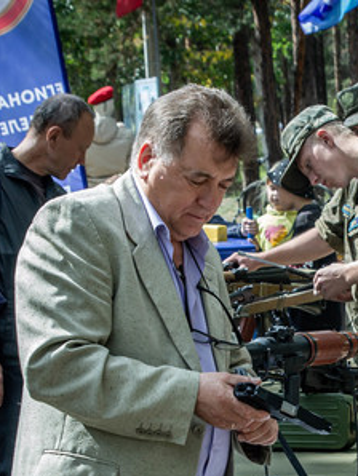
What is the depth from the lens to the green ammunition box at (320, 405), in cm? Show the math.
Opposite edges: (279, 423), (354, 422)
Real size parallel to the image plane ≈ 25.8 cm
Size in pixels = √((354 − 279)² + (423 − 422)²) = 75 px
Focal length ≈ 990 px
Distance from the camera = focal length × real size ÷ size in pixels = 990 × 25.8 ÷ 75 = 340.6 cm
